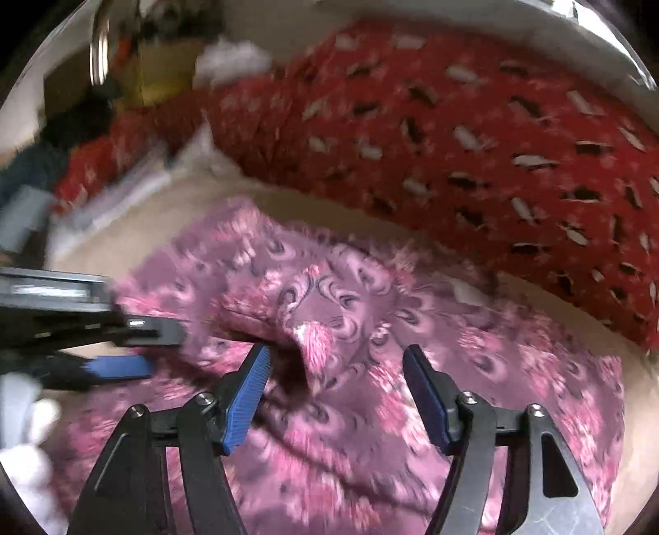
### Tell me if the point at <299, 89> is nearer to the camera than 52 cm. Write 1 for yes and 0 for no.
1

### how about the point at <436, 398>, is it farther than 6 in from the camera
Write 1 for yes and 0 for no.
0

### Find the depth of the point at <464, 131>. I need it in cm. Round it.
24 cm

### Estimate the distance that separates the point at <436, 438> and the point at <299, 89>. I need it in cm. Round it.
45 cm

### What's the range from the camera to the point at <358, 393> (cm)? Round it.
15 cm

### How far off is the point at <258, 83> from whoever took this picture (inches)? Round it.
14 in

